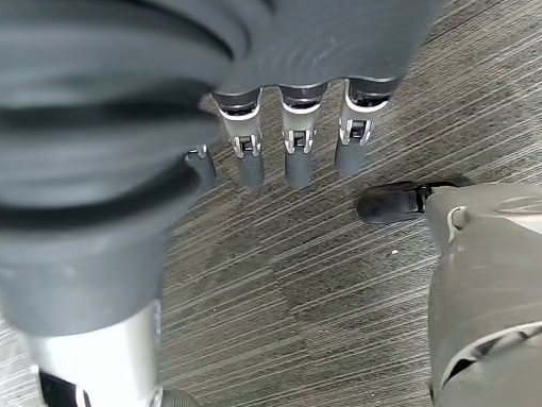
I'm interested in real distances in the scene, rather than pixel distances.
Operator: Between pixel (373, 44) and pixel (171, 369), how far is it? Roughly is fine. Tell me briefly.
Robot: The distance is about 93 cm.
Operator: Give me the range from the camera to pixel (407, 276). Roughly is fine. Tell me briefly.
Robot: The camera is 61 cm from pixel (407, 276).
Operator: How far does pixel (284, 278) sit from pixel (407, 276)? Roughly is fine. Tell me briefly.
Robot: ~24 cm
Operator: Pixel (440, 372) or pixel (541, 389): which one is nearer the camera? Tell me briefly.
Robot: It's pixel (541, 389).
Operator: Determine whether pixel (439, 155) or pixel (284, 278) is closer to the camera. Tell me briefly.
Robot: Pixel (439, 155) is closest.
